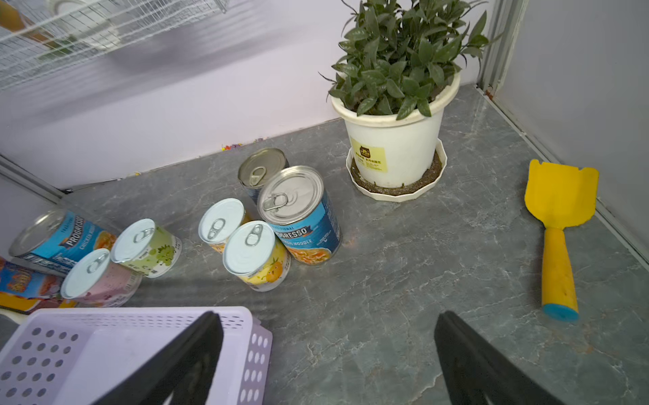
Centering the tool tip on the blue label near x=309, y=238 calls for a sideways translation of 0.9 inches left.
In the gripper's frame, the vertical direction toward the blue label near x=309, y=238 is down.
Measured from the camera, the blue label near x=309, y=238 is 11.0 inches away.
